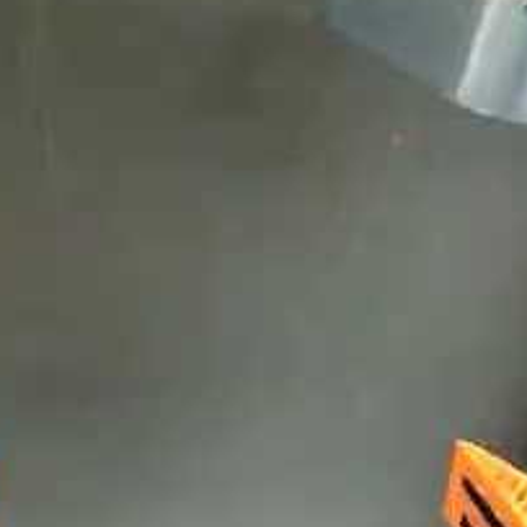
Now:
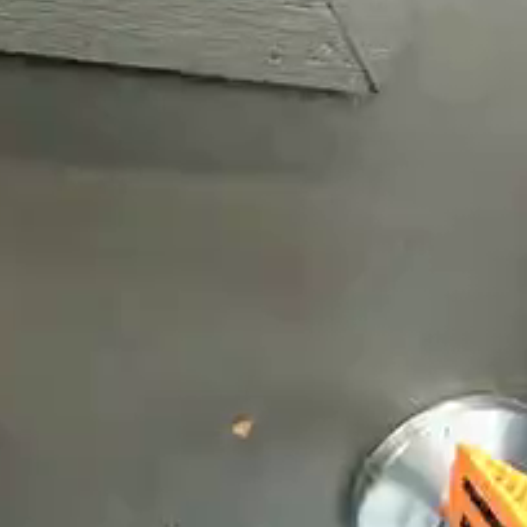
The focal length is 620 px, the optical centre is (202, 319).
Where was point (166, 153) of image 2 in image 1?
out of view
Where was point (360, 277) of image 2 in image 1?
out of view
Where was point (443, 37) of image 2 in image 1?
out of view
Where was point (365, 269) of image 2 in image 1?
out of view
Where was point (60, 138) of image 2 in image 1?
out of view
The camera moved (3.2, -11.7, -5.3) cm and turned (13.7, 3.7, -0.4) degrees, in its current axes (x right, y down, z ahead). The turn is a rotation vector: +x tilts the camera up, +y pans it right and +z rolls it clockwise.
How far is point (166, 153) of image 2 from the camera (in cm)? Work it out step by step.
In image 1: out of view, so can't triangulate
Depth by eye ≈ 16.8 cm
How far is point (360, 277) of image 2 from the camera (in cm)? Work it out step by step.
In image 1: out of view, so can't triangulate
Depth by eye ≈ 19.8 cm
